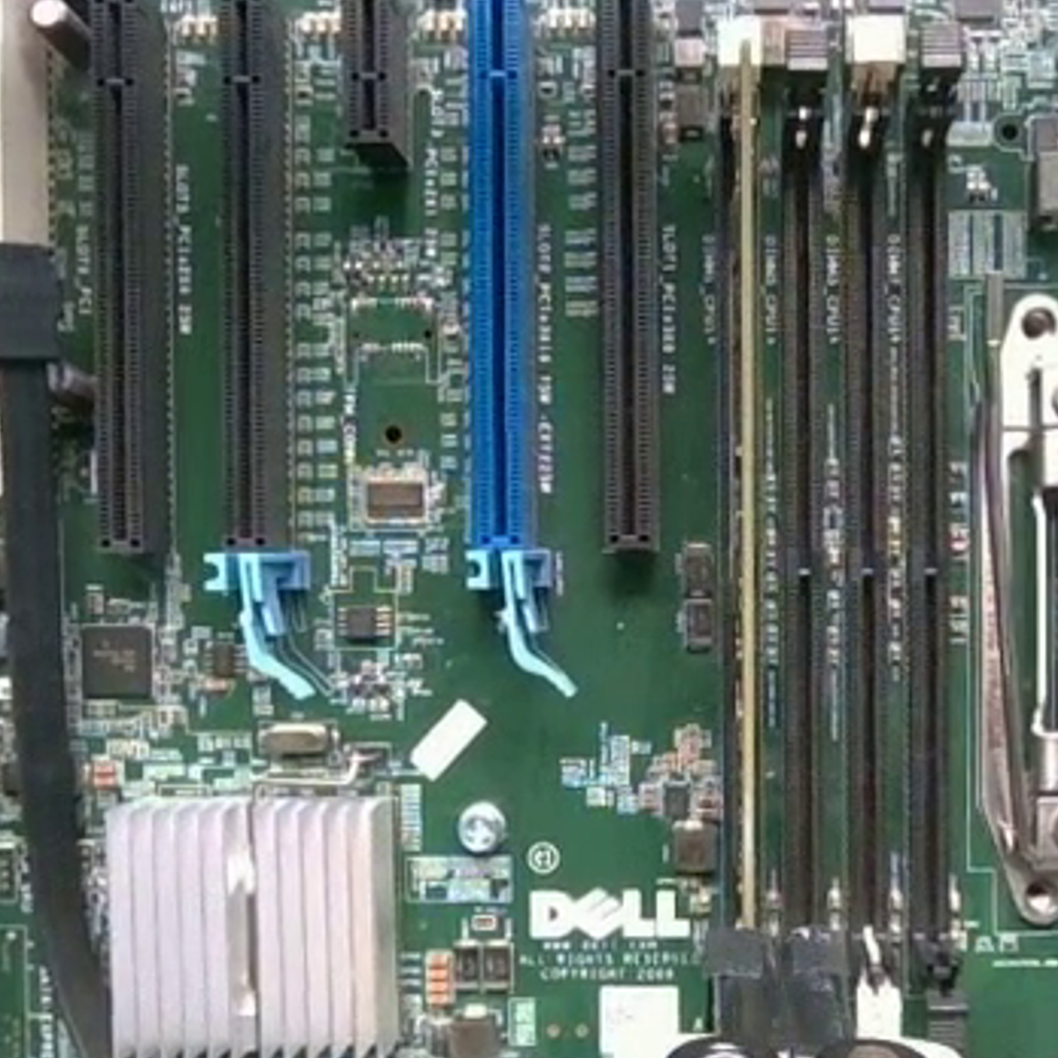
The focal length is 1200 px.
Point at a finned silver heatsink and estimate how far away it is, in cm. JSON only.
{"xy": [247, 904], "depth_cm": 19.3}
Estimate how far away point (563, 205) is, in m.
0.198
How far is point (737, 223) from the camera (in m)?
0.189
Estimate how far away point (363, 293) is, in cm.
19.9
